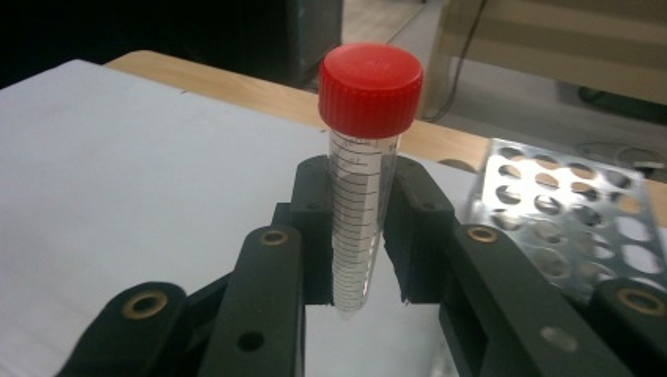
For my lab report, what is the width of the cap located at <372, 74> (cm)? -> 1.9
